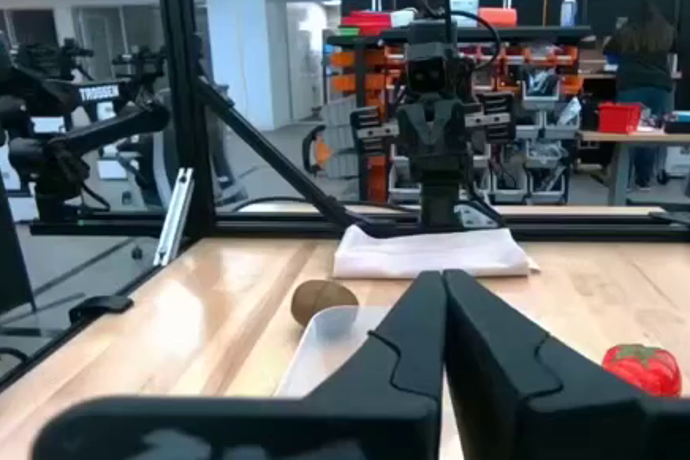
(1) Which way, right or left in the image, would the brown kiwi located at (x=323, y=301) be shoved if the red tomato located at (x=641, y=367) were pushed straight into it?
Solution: Left
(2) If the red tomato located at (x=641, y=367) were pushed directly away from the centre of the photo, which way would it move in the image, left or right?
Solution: Right
